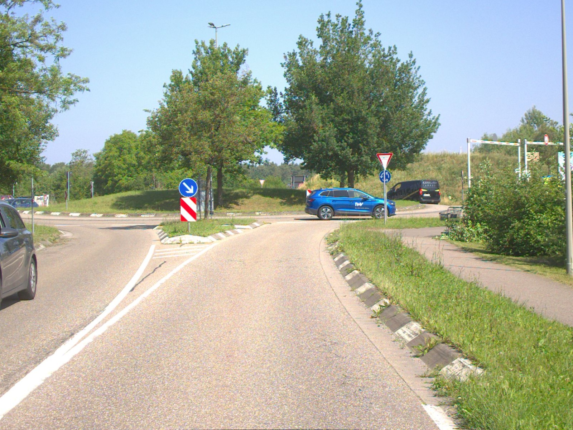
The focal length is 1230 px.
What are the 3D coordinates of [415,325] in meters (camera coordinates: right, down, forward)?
(1.40, 1.19, 13.34)

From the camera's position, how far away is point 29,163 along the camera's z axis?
4378 cm

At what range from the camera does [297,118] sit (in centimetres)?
7034

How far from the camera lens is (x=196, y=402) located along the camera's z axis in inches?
345

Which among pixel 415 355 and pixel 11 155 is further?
pixel 11 155

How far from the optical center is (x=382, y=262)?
22.8m

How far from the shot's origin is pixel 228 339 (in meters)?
12.7

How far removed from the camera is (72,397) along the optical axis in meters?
8.98

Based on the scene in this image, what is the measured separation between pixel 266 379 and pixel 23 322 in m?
5.36

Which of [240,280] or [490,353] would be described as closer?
[490,353]

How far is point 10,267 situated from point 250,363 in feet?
17.6

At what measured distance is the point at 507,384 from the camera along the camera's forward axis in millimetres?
8626

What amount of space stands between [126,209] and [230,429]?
60.0 m

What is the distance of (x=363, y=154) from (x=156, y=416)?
61.0 metres

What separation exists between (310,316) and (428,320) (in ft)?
7.72

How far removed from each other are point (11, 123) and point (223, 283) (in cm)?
2560

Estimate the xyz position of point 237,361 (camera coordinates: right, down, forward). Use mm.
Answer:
(-434, 1300, 10984)

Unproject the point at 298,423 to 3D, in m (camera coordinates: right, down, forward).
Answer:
(0.08, 1.36, 8.06)

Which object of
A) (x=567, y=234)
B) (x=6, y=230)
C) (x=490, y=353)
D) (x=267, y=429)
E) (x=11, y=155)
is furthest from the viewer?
(x=11, y=155)

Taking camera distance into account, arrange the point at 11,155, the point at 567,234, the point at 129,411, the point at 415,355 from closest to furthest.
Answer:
1. the point at 129,411
2. the point at 415,355
3. the point at 567,234
4. the point at 11,155

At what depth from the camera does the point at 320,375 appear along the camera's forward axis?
10215 millimetres

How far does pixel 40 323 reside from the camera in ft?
46.6

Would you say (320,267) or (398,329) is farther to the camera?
(320,267)
